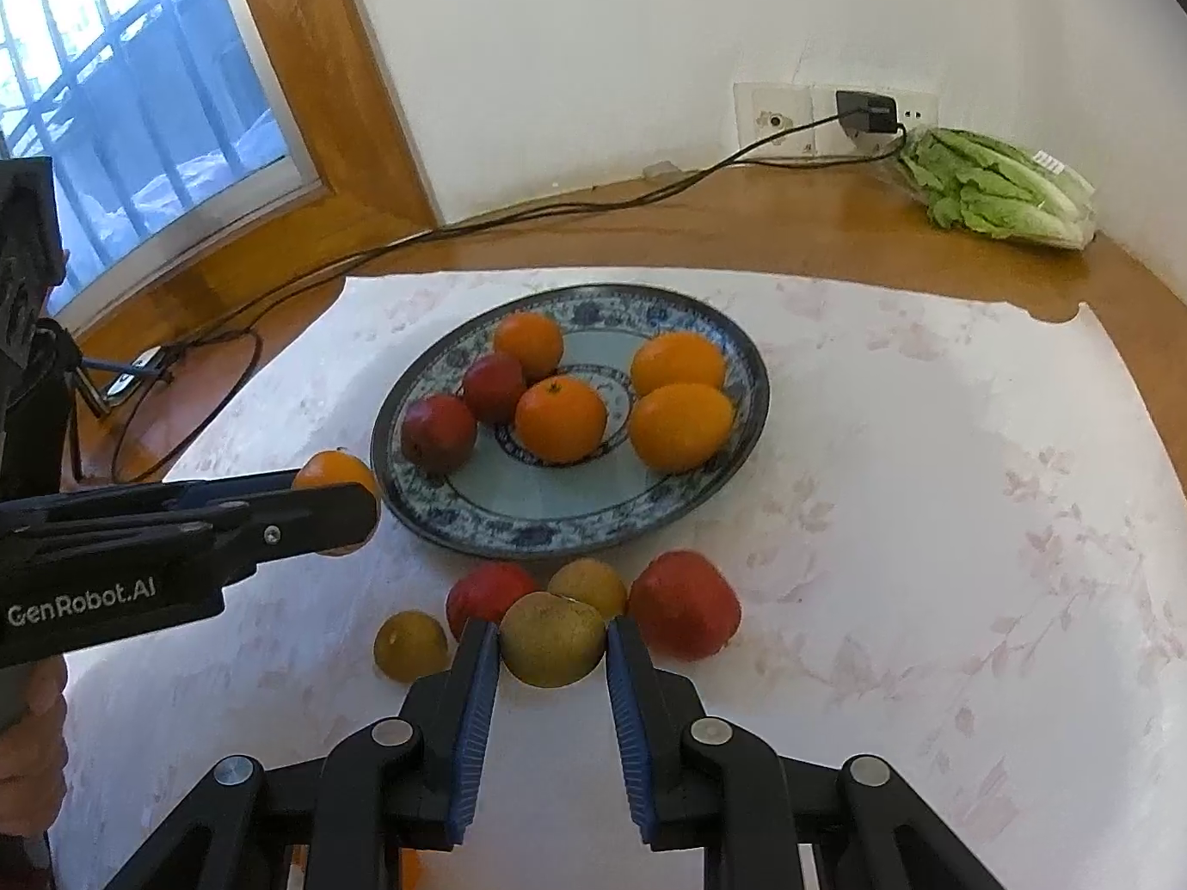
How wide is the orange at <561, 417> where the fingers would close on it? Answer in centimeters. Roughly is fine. 4 centimeters
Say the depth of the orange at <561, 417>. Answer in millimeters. 199 millimeters
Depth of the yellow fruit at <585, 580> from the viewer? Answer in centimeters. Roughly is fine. 16 centimeters
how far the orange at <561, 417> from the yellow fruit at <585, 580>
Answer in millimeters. 69 millimeters
